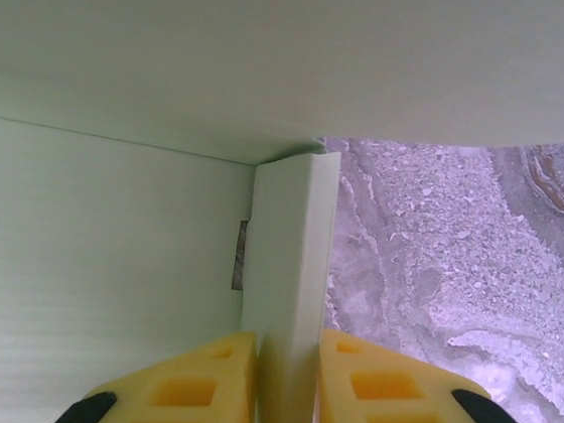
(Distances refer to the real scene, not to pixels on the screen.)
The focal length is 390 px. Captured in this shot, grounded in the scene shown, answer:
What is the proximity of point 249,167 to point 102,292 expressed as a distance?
0.05 meters

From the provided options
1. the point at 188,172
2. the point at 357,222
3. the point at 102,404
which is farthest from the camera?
the point at 357,222

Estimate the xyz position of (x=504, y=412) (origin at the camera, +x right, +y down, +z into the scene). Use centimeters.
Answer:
(3.2, 2.9, 5.8)

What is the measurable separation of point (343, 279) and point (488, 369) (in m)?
0.07

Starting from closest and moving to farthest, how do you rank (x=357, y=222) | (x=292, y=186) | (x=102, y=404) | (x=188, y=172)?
(x=102, y=404) → (x=292, y=186) → (x=188, y=172) → (x=357, y=222)

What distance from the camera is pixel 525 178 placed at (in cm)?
15.6

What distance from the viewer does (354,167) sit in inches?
5.06

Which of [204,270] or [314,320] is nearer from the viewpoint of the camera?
[314,320]

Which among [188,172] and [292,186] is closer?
[292,186]

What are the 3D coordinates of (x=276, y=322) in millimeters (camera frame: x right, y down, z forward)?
(-1, 24, 87)

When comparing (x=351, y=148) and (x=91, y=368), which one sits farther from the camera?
(x=351, y=148)

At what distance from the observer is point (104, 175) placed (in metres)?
0.09

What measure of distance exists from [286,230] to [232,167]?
0.03 metres

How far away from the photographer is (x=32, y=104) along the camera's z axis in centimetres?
8.2

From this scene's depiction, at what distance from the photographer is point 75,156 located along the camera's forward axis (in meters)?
0.09

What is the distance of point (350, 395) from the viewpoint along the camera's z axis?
2.51 inches

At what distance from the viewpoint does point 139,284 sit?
103mm

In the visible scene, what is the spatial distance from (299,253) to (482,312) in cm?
10.5

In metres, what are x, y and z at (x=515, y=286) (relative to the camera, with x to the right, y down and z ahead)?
(0.092, 0.030, 0.155)

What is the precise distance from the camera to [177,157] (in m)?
0.11

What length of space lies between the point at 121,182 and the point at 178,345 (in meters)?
0.05

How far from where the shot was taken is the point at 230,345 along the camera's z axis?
83mm

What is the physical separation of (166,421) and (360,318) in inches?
3.30
